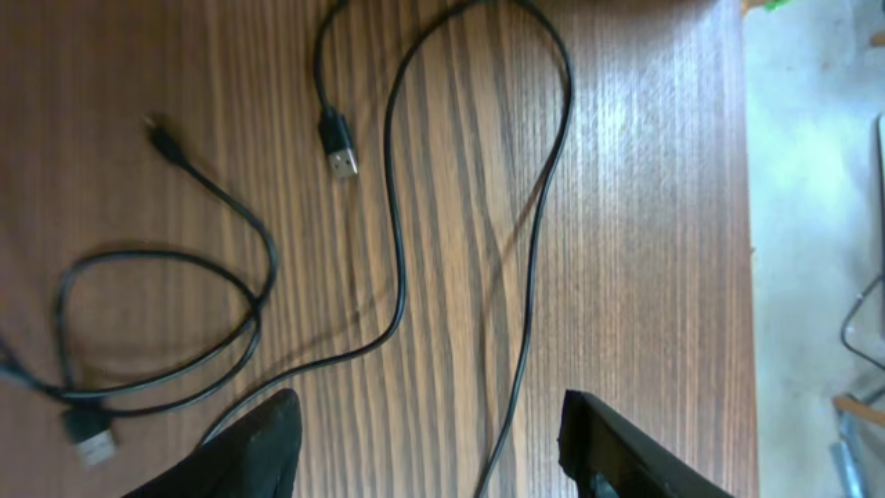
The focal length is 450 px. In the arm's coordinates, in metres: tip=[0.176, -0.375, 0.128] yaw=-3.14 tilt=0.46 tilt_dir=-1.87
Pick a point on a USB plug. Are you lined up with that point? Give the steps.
USB plug: pixel (336, 139)
Going straight down, the gripper lands at: (400, 319)
Gap right in the picture ≈ -0.032 m
Gap up in the picture ≈ 0.090 m
Picture right, in the arm's axes = (cos(yaw), sin(yaw)) = (cos(-3.14), sin(-3.14)) = (-1.000, -0.002)
Picture up, in the arm's axes = (-sin(yaw), cos(yaw)) = (0.002, -1.000)
Move = gap right × picture right + gap up × picture up = -0.032 × (-1.000, -0.002) + 0.090 × (0.002, -1.000) = (0.032, -0.090) m
Goal = tip + move = (0.176, -0.375) + (0.032, -0.090) = (0.208, -0.465) m
Length of the move = √(0.032² + (-0.090)²) = 0.096 m
Lined up (within 0.02 m)? 0.096 ≥ 0.02, so no
